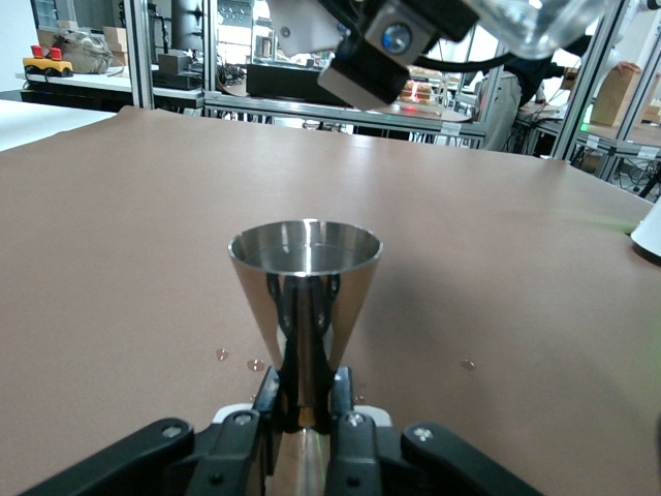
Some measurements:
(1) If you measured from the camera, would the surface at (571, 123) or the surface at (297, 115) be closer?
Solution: The surface at (571, 123).
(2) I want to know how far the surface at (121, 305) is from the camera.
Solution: 315 millimeters.
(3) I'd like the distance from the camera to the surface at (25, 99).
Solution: 1649 millimeters.
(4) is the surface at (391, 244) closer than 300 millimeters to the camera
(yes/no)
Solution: No.
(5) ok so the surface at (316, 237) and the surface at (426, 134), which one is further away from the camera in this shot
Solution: The surface at (426, 134).
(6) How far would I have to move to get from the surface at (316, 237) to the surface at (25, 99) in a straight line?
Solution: 2068 millimeters.
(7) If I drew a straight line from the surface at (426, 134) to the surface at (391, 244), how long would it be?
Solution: 1383 millimeters.
